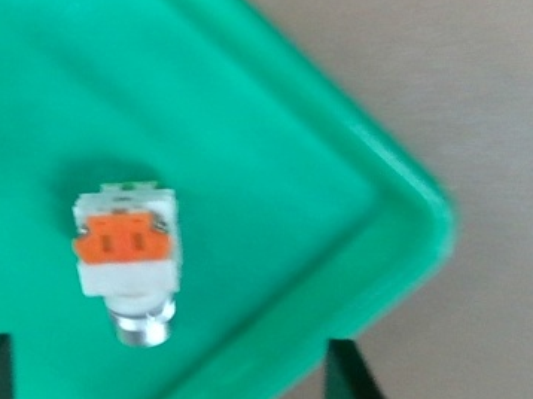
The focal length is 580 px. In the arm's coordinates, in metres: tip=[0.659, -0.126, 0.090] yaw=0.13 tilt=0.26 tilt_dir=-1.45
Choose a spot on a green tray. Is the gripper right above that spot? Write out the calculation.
Green tray: at (93, 58)
Going straight down, the gripper lands at: (178, 266)
Offset right in the picture ~ -0.030 m
Offset up in the picture ~ 0.076 m
Picture right, in the arm's axes = (cos(yaw), sin(yaw)) = (cos(0.13), sin(0.13)) = (0.992, 0.130)
Picture up, in the arm's axes = (-sin(yaw), cos(yaw)) = (-0.130, 0.992)
Move = offset right * picture right + offset up * picture up = -0.030 * (0.992, 0.130) + 0.076 * (-0.130, 0.992) = (-0.040, 0.071) m
Target = tip + move = (0.659, -0.126) + (-0.040, 0.071) = (0.619, -0.055) m
Length of the move = sqrt((-0.040)**2 + 0.071**2) = 0.081 m
Lined up (within 0.02 m)? 0.081 >= 0.02, so no
